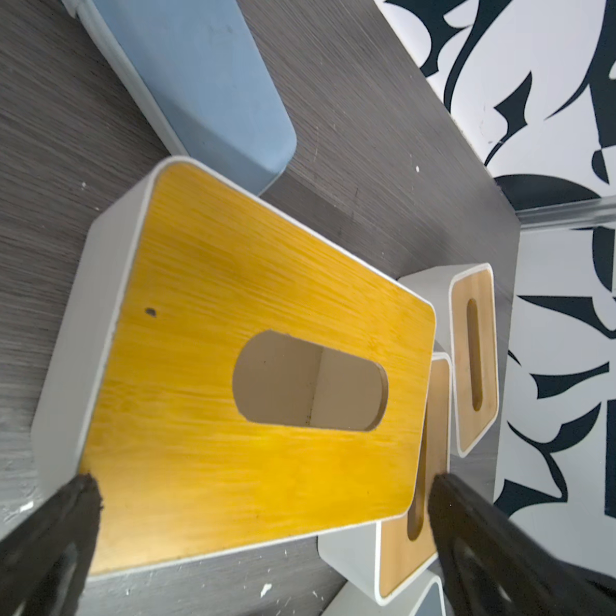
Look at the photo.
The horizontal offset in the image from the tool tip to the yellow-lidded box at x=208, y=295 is 1.8 cm left.
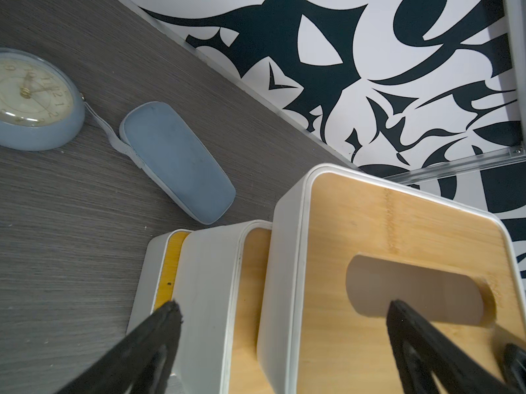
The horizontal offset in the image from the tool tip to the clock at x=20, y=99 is 23.8 cm left.
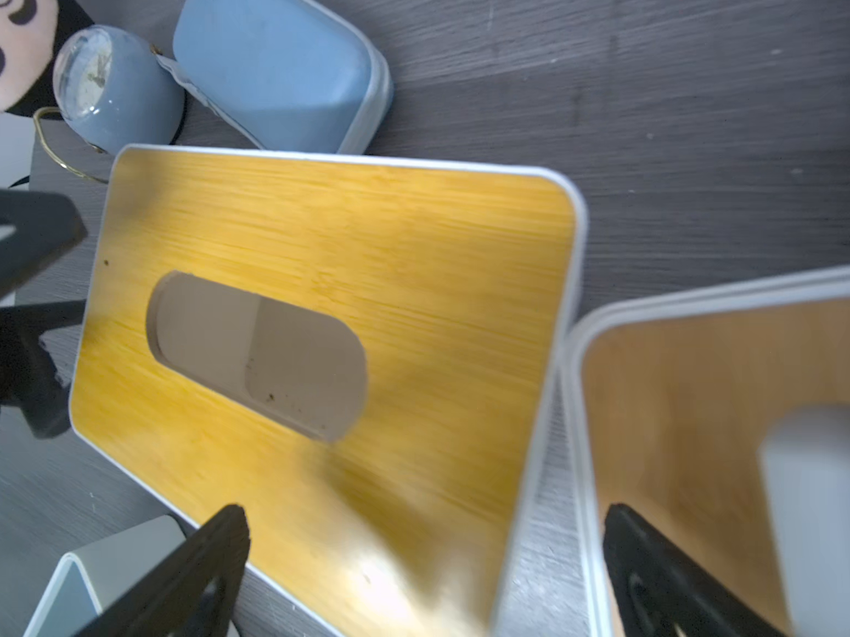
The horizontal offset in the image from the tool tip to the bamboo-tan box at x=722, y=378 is 7.8 cm right.
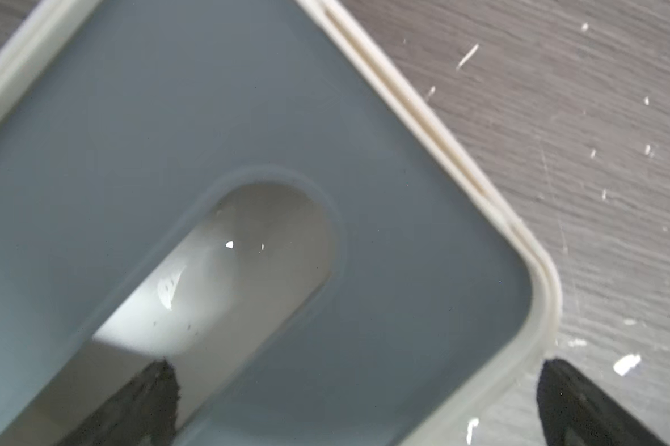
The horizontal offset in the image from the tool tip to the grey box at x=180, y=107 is 3.2 cm left.
